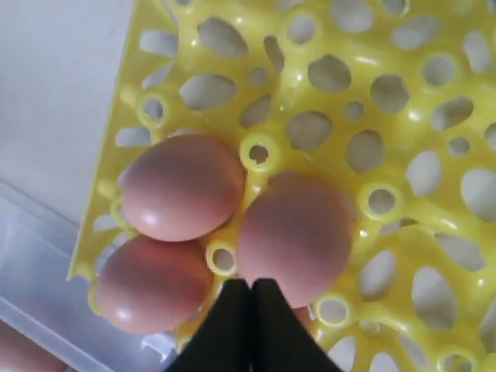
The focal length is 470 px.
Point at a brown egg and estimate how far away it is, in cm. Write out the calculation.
Pixel: (183, 190)
Endpoints: (124, 188), (243, 188)
Size in pixels = 243 − 124 = 119 px
Real size ≈ 4.5 cm
Depth = focal length × real size ÷ size in pixels = 470 × 4.5 ÷ 119 = 17.8 cm
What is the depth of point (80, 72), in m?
0.246
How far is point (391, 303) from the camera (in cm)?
17.0
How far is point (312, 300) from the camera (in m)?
0.169
